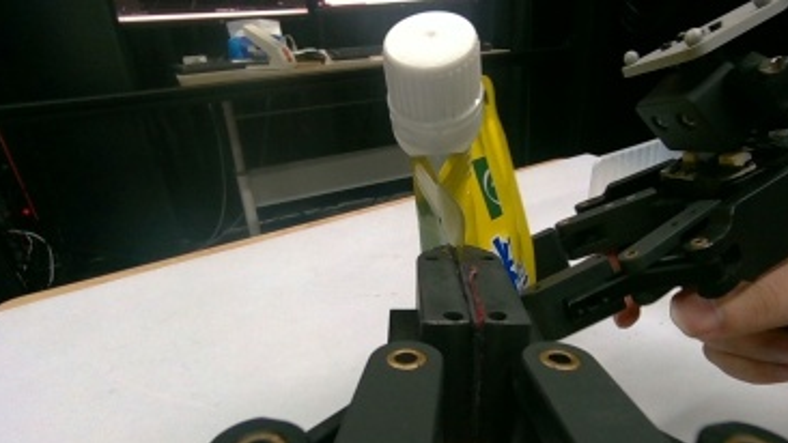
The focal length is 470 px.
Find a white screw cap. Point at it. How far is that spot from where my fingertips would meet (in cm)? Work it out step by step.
Where the fingertips would meet: at (449, 289), depth ~ 11.4 cm
White screw cap: at (433, 61), depth ~ 8.8 cm
Ahead = object depth - fingertip depth = 8.8 - 11.4 = -2.6 cm
Right of the fingertips ~ -0.5 cm
Down from the fingertips ~ -4.5 cm
Distance = sqrt(ahead**2 + right**2 + down**2) = sqrt((-2.6)**2 + (-0.5)**2 + (-4.5)**2) = 5.2 cm
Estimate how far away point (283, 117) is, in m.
1.68
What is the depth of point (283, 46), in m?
1.26
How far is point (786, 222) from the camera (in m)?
0.17
